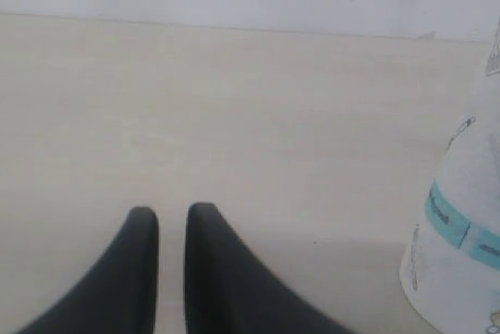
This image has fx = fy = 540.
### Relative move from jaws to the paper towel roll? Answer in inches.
right 6.2 inches, down 4.3 inches, forward 6.0 inches

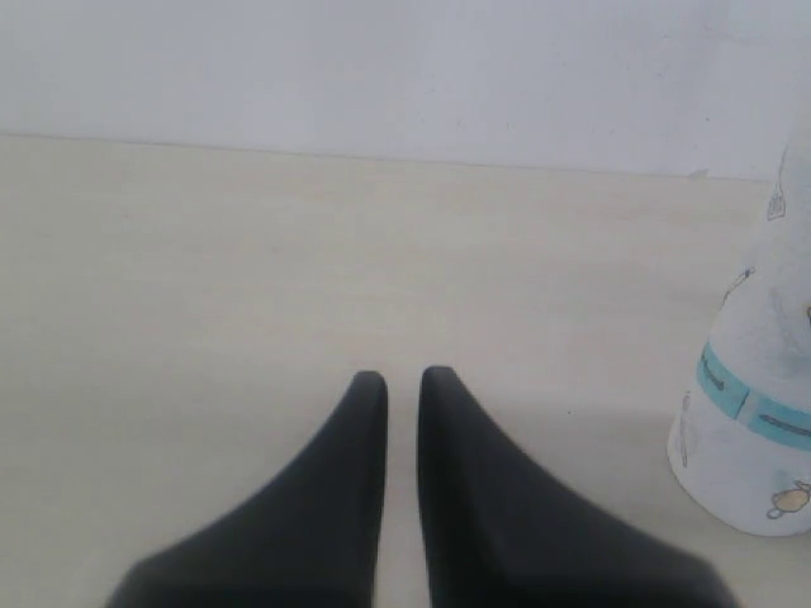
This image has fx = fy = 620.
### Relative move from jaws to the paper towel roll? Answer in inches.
right 6.2 inches, down 4.3 inches, forward 6.0 inches

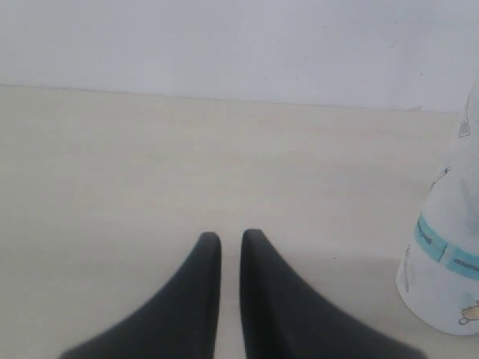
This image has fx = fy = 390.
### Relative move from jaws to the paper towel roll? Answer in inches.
right 6.2 inches, down 4.3 inches, forward 6.0 inches

